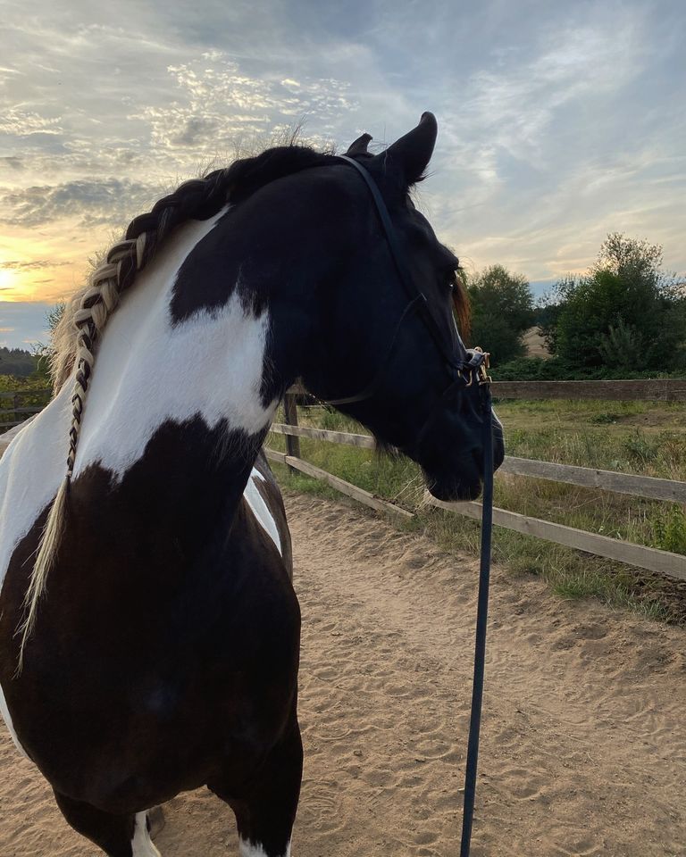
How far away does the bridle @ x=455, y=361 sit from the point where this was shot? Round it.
1.28 m.
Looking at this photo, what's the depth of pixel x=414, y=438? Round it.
1.30 m.
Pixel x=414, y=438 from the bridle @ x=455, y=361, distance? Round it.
0.15 m.
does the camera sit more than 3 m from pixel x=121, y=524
No.
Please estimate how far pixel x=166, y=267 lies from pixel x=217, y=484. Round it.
0.35 m.
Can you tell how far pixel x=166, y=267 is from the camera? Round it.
1.19 m.
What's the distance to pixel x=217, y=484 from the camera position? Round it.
1.16 m.
